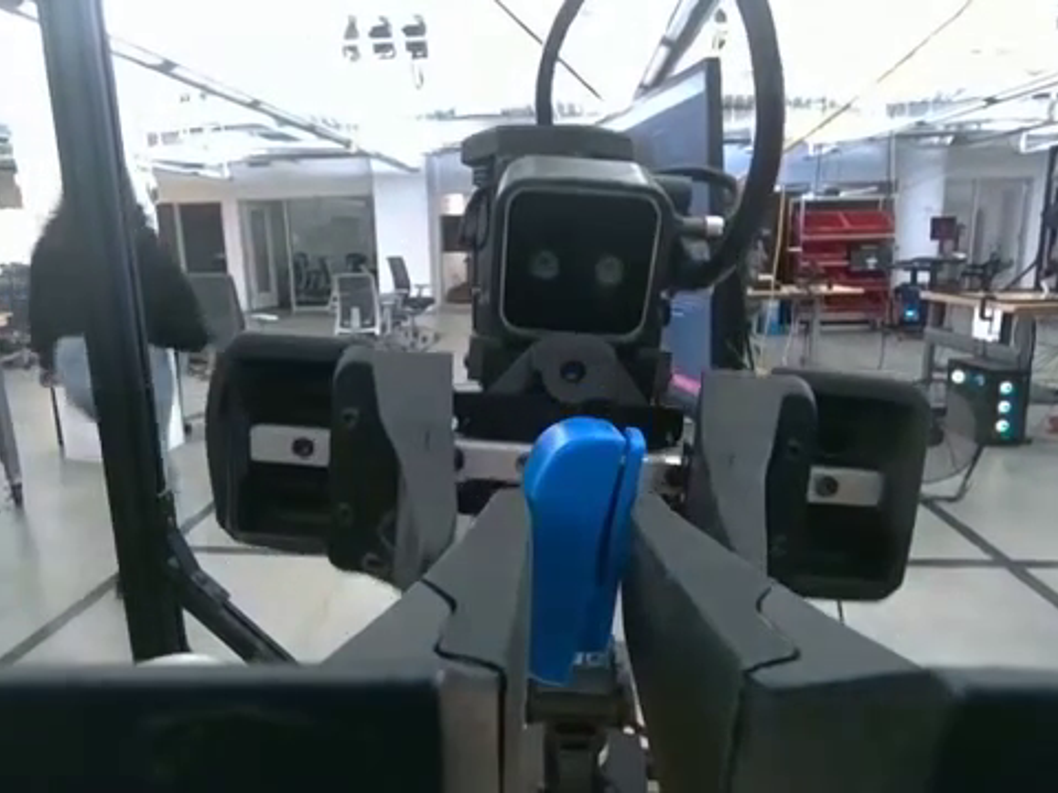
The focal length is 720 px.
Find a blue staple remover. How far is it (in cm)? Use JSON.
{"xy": [587, 454], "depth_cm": 10.2}
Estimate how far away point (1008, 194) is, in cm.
526.7
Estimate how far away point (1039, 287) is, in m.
4.638
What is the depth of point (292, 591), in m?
2.901
